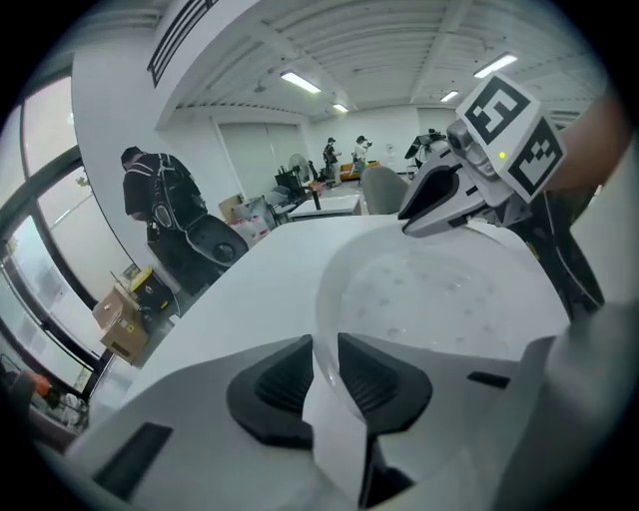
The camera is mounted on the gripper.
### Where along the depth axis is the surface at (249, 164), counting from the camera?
9.6 ft

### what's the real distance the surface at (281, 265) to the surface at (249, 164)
12.4 ft

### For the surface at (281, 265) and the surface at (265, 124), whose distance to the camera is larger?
The surface at (265, 124)

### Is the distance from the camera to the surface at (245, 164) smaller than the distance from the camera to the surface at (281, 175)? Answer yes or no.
Yes

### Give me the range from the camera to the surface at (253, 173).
10.0 ft

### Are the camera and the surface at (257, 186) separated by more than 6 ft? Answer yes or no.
Yes

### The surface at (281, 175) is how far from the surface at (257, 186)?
2.1 ft

